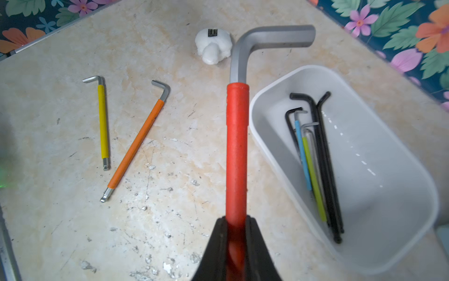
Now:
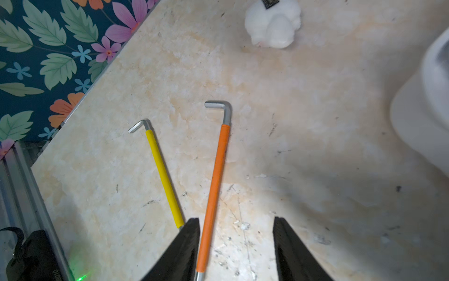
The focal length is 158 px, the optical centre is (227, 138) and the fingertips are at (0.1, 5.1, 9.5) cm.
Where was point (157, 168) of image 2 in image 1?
[99, 115]
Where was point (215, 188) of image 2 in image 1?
[139, 139]
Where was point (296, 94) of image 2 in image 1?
[213, 96]
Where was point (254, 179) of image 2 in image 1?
[168, 140]
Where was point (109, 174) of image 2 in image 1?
[54, 108]
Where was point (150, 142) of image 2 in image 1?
[99, 95]
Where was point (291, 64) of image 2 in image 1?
[218, 77]
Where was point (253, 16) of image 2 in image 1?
[200, 37]
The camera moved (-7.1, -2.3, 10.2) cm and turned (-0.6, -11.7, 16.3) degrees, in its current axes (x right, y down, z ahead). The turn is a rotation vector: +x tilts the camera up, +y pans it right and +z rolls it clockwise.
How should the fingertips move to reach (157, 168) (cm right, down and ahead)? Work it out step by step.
Same point in image 1: (99, 115)
Lens distortion: small, but non-square pixels can throw off triangulation
Estimated depth ≈ 21.4 cm
Right of the camera ≈ -9.5 cm
Down from the camera ≈ 3.8 cm
Offset = (right, down, depth) - fingertips = (-9.5, 3.8, 21.4) - (0.1, 5.1, 9.5) = (-9.6, -1.3, 11.9) cm
Would closing now pinch that exact spot? no
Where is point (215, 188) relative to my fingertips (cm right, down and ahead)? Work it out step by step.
Same point in image 1: (139, 139)
Lens distortion: small
With the camera's turn undone = (139, 139) rotated by (0.6, 11.7, -16.3) degrees = (180, 156)
Parallax in x = 180 - 215 = -35 px
Pixels from centre = 180 - 227 = -47 px
Depth = (focal length · move right - pixels from centre · move ahead) / parallax = (158 · (-7.1) - (-47) · 10.2) / (-35) = (-1121.8 - (-479.4)) / (-35) = -642.4 / (-35) = 18.4 cm
Right of the camera ≈ -1.4 cm
Down from the camera ≈ 5.4 cm
Offset = (right, down, depth) - fingertips = (-1.4, 5.4, 18.4) - (0.1, 5.1, 9.5) = (-1.5, 0.3, 8.9) cm
Would closing now pinch that exact spot? no
